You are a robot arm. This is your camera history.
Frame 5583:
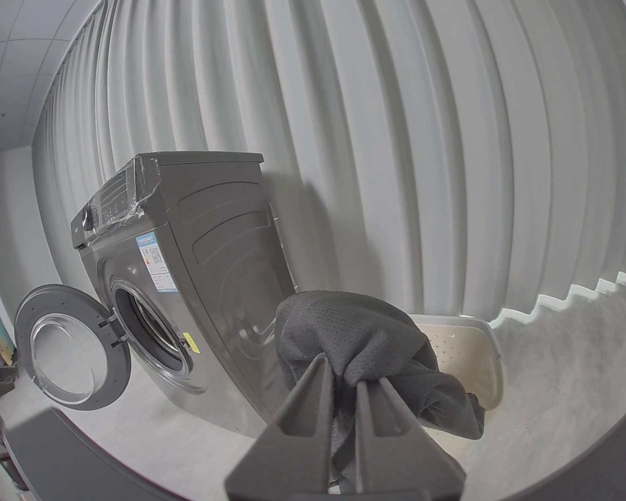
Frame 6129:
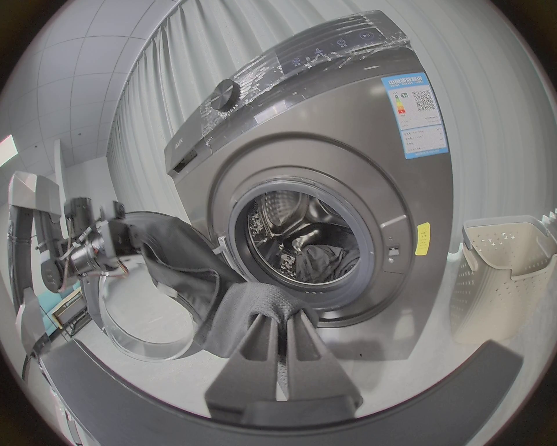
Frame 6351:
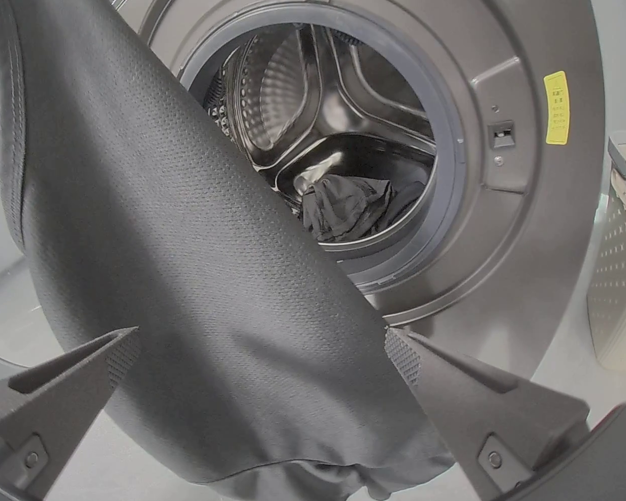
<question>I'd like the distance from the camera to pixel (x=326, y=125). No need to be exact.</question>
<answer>488 mm</answer>
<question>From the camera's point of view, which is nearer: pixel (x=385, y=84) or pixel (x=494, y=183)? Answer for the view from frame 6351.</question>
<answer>pixel (x=494, y=183)</answer>
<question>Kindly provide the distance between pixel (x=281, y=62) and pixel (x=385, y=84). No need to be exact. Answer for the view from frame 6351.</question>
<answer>211 mm</answer>
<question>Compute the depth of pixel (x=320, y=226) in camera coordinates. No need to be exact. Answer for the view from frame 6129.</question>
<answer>585 mm</answer>
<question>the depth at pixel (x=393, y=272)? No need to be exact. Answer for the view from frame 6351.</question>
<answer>296 mm</answer>
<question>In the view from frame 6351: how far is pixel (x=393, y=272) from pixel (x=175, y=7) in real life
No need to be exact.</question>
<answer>367 mm</answer>
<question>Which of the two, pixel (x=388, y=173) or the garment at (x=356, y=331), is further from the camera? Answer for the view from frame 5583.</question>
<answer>pixel (x=388, y=173)</answer>
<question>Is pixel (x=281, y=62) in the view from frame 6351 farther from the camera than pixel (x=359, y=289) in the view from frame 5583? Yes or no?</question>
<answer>no</answer>
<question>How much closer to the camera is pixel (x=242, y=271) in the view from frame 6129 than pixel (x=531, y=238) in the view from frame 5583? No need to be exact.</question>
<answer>166 mm</answer>
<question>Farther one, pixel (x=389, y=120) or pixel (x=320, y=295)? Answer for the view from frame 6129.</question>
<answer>pixel (x=320, y=295)</answer>
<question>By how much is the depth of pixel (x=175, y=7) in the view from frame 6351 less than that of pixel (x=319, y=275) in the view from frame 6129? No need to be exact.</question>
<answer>272 mm</answer>
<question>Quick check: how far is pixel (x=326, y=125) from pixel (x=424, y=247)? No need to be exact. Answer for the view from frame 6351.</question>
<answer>343 mm</answer>
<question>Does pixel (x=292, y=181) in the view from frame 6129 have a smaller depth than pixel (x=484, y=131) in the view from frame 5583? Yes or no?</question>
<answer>yes</answer>
